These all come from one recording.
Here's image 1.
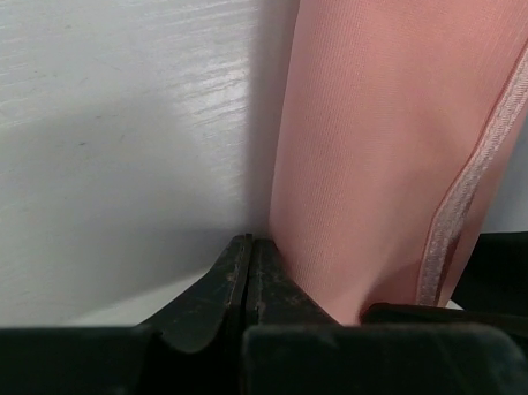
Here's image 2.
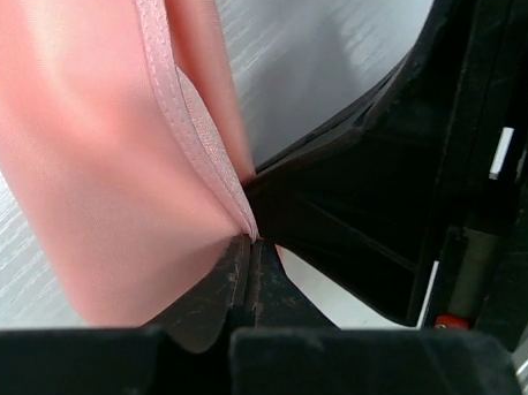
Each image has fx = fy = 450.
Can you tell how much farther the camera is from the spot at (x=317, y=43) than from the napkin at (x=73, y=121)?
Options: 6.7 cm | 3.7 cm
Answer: 3.7 cm
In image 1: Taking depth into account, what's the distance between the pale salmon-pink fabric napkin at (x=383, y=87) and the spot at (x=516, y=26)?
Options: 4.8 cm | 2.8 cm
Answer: 4.8 cm
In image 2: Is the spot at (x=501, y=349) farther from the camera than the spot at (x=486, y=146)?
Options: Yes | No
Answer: No
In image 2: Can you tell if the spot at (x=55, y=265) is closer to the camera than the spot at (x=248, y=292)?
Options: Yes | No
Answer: No
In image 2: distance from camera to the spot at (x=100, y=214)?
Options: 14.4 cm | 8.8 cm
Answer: 14.4 cm
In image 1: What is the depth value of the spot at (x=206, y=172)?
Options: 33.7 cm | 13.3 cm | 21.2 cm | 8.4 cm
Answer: 13.3 cm
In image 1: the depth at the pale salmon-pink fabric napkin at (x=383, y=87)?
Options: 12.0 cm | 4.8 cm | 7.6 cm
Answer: 12.0 cm
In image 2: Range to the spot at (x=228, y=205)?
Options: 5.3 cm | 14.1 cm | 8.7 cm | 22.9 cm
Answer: 14.1 cm
